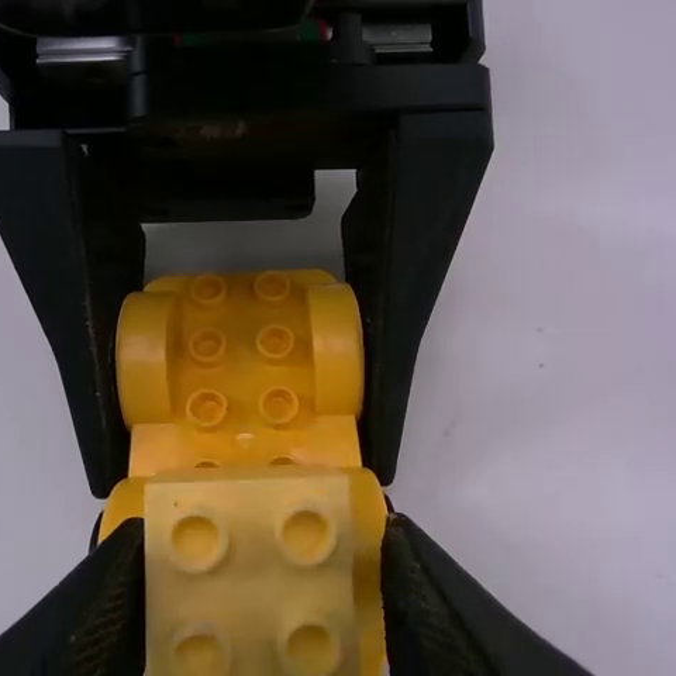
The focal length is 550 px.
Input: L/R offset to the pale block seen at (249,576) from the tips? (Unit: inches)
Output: left 0.1 in
